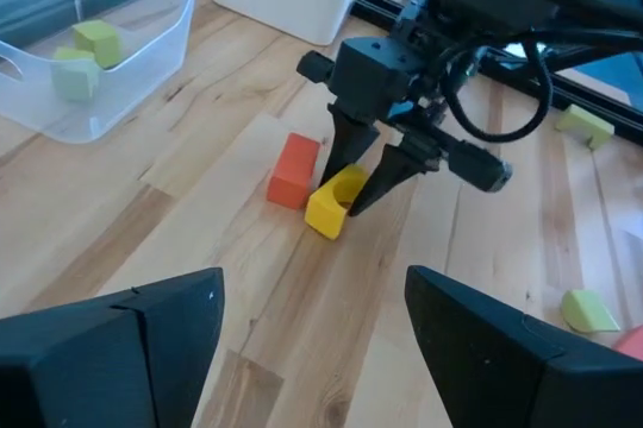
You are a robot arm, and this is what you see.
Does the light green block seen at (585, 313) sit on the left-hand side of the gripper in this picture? no
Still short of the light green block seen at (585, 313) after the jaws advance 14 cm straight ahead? yes
